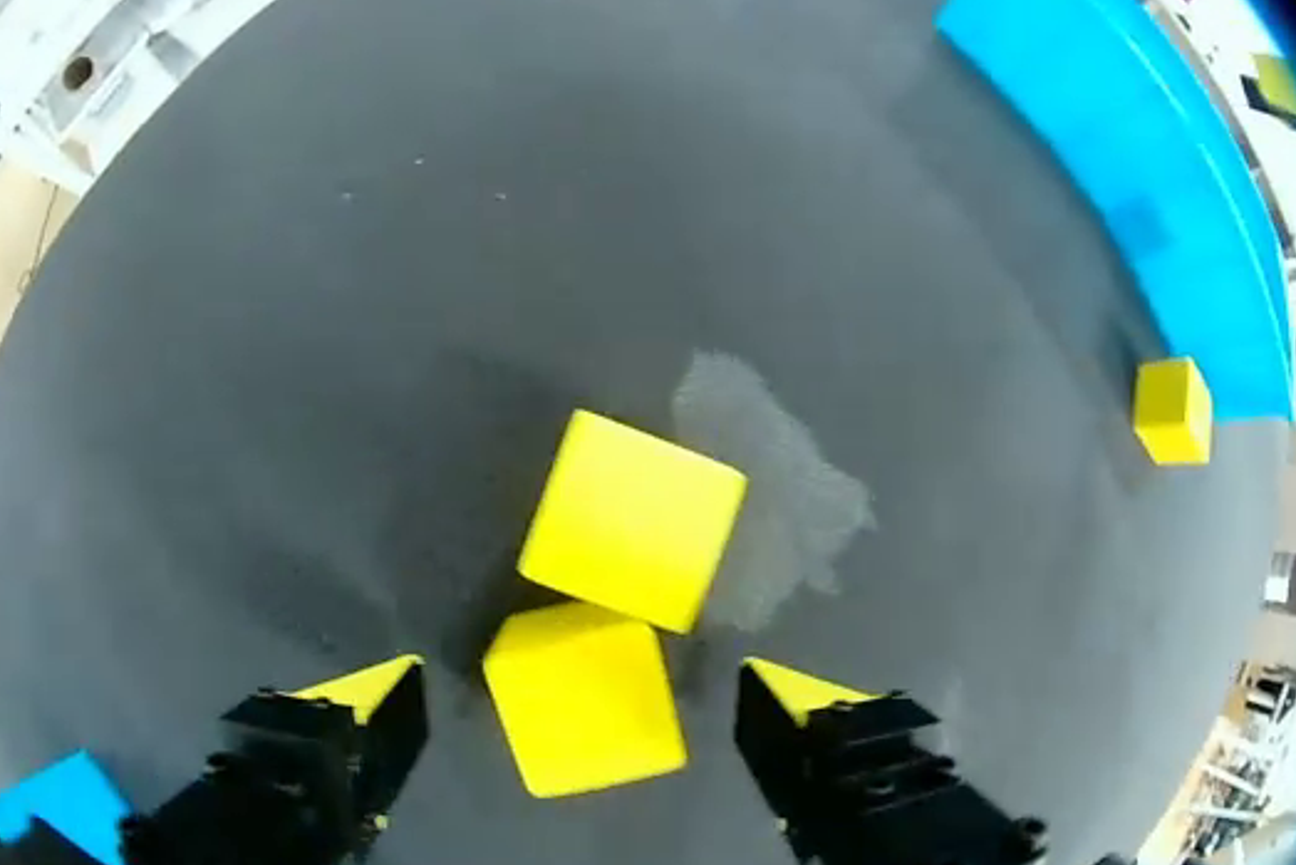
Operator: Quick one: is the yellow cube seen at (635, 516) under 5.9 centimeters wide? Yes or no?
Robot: yes
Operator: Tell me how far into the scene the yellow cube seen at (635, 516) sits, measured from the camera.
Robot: about 3.4 inches
